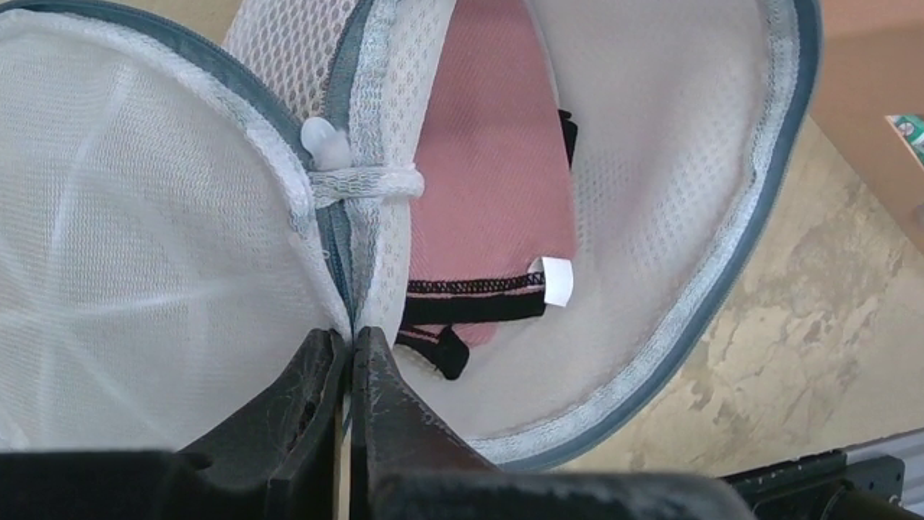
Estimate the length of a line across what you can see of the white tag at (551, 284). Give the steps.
True size ≈ 1.8 cm
Edge pixels: (551, 257), (551, 304)
Apparent size = 304 − 257 = 47 px
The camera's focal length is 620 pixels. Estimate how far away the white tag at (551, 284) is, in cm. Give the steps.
Distance from the camera = focal length × true size ÷ apparent size = 620 × 1.8 ÷ 47 = 23.7 cm
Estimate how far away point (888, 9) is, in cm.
32.3
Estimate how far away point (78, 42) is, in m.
0.15
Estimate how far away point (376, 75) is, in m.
0.14
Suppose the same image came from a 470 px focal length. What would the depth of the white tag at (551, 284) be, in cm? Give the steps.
Distance from the camera = focal length × true size ÷ apparent size = 470 × 1.8 ÷ 47 = 18.0 cm
